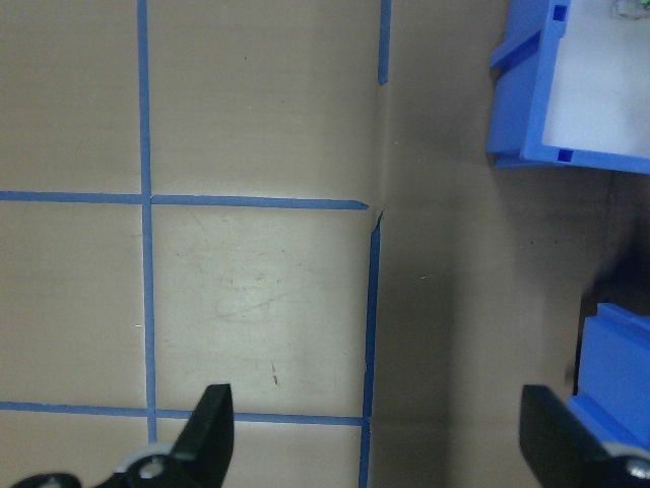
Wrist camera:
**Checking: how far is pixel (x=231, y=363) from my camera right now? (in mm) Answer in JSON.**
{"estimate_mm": 511}

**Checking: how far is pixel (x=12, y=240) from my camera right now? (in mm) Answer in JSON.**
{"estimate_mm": 500}

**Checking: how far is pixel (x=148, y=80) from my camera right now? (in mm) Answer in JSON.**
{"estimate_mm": 473}

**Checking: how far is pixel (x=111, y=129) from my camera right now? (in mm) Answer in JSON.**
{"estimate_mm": 481}

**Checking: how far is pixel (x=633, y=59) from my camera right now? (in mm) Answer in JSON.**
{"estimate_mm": 440}

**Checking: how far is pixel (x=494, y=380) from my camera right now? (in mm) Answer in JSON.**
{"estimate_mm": 505}

